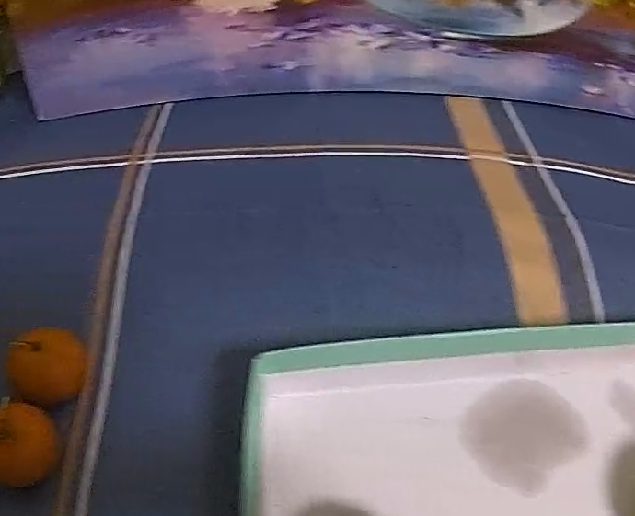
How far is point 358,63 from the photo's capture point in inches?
14.47

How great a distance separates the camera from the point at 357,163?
1.066 feet

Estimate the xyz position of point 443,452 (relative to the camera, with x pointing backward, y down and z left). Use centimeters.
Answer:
(-21.2, 7.5, -5.2)

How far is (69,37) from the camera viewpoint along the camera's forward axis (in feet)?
1.124

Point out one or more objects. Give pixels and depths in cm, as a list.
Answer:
- white tray (513, 348): 22.5 cm

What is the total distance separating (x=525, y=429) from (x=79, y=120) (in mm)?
341

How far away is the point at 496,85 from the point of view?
14.76 inches

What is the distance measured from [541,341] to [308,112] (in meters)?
0.212

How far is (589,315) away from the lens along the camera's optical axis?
25.5 centimetres

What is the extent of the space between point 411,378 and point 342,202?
0.110 metres

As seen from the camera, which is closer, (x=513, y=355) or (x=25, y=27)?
(x=513, y=355)

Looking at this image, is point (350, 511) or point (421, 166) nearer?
point (350, 511)

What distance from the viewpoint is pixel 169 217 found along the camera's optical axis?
0.974 ft

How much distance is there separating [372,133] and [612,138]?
7.01 inches

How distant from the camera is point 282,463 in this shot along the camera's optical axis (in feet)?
0.681

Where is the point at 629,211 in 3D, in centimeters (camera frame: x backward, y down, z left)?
(-30.9, -3.8, -19.1)

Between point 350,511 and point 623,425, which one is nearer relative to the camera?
point 350,511

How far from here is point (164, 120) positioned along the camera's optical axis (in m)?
0.362
